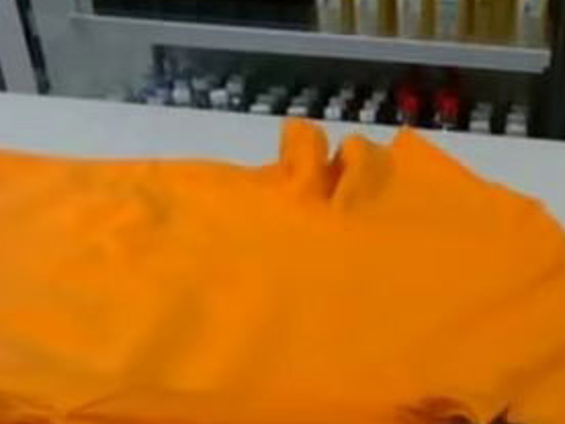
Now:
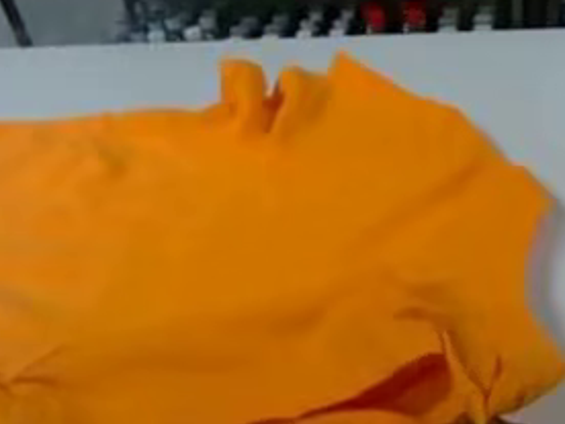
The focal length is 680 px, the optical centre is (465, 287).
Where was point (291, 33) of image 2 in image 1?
[320, 108]
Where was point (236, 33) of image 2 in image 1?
[263, 101]
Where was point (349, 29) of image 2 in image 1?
[378, 111]
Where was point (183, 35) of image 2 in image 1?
[208, 97]
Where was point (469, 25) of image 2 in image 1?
[503, 122]
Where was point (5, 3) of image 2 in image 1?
[30, 42]
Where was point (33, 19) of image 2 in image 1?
[58, 62]
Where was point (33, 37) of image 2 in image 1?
[54, 80]
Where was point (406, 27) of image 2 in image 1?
[437, 116]
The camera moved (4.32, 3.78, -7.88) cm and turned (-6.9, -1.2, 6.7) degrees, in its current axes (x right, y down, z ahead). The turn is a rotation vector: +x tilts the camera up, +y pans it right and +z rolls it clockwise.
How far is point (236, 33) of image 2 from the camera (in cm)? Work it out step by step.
Match in image 1: (263, 101)
Lens distortion: small
Without the rotation = (263, 101) rotated by (6.9, 1.2, -6.7) degrees = (245, 37)
Parallax in x = 245 - 236 = 9 px, too small to triangulate
Estimated depth: about 137.9 cm
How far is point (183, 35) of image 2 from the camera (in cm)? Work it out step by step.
Match in image 1: (208, 97)
Lens distortion: small
Without the rotation = (208, 97) rotated by (6.9, 1.2, -6.7) degrees = (189, 39)
Parallax in x = 189 - 183 = 6 px, too small to triangulate
Estimated depth: about 136.3 cm
